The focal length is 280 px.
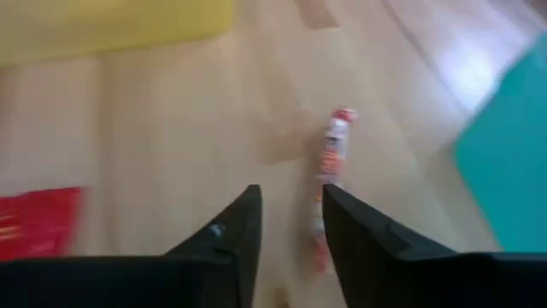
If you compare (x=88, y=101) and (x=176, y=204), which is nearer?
(x=176, y=204)

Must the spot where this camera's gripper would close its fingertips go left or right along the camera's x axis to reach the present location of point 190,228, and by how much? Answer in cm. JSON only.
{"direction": "left", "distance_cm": 4.9}

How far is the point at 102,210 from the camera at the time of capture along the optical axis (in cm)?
13.4

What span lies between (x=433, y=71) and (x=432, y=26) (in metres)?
0.047

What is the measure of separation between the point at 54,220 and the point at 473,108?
0.779 ft

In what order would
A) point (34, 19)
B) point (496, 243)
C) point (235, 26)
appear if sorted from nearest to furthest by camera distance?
point (496, 243) → point (34, 19) → point (235, 26)

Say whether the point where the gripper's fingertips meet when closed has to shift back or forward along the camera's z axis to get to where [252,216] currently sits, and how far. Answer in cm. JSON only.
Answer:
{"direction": "back", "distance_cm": 3.1}

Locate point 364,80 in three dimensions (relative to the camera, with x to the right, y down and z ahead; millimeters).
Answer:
(59, -47, 179)

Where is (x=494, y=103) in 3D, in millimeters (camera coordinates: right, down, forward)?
(95, -21, 117)

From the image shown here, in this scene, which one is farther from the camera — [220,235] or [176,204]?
[176,204]

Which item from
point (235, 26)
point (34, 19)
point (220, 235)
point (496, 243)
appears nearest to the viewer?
point (220, 235)

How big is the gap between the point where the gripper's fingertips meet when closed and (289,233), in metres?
0.030

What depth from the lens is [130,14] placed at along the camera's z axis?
16.3 centimetres

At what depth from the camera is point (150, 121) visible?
15.8cm

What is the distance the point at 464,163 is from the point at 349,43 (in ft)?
0.356

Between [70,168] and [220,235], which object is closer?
[220,235]

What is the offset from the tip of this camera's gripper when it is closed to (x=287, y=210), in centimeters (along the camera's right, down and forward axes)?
(-0.3, 1.0, 2.8)

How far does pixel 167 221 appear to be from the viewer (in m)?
0.132

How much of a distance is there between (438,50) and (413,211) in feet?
0.412

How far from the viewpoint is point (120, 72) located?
0.574ft

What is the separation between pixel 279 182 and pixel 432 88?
0.394 ft

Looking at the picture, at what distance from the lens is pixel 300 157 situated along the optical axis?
15.1 cm

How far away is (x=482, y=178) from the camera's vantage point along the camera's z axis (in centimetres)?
13.1

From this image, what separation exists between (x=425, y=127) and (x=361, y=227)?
11.7 cm

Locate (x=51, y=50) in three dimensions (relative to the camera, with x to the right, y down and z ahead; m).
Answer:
(-0.137, -0.064, 0.171)

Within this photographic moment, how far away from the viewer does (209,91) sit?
170 mm

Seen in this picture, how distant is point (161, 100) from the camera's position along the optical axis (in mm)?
166
